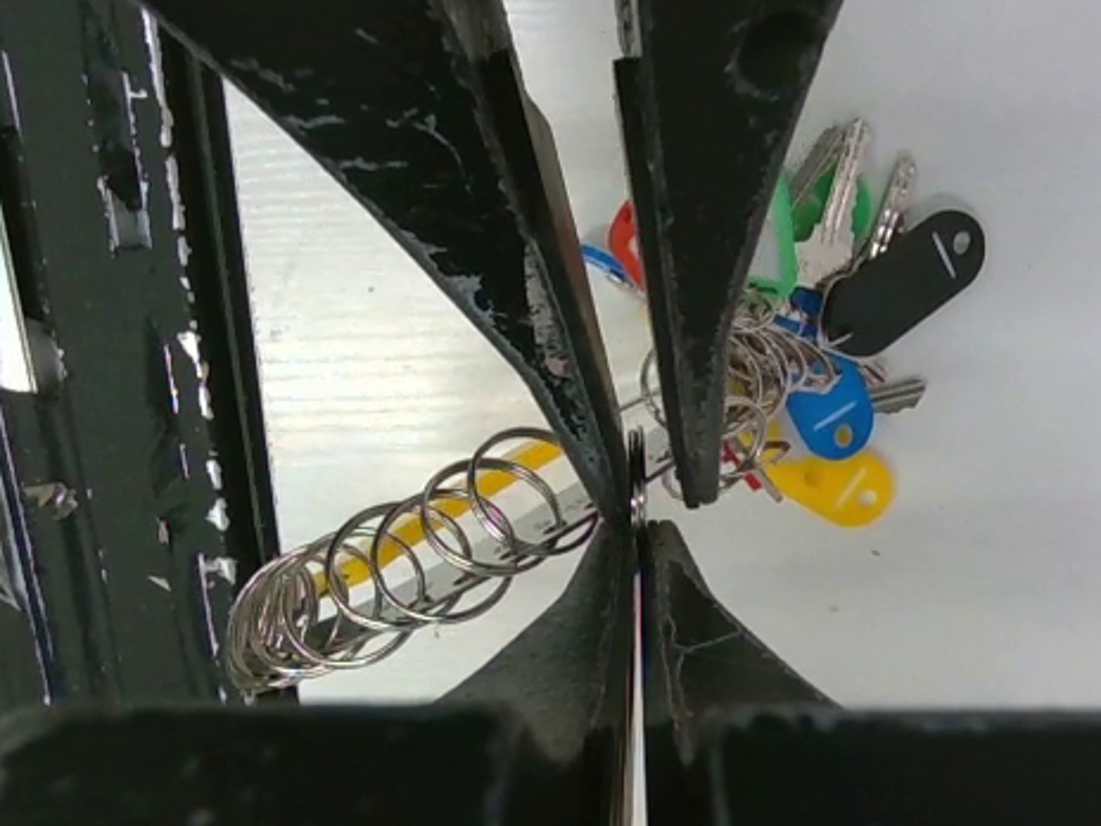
Prompt: Is the yellow tag at (850, 492)'s width bigger than 0.3 inches? Write 1 for yes and 0 for no.
Response: 1

Prompt: How long does the yellow tag at (850, 492) measure from end to end?
Response: approx. 1.2 inches

Prompt: Can u tell how long the black tag at (933, 259) is
Response: approx. 1.9 inches

Prompt: To grasp the black tag at (933, 259), what opening width is needed?
Response: approx. 0.8 inches

Prompt: Please report the distance between the lens and the blue tag at (834, 421).
Response: approx. 9.6 inches

Prompt: How much is the distance from the blue tag at (834, 421) to the yellow tag at (850, 492)?
Response: approx. 1.0 inches

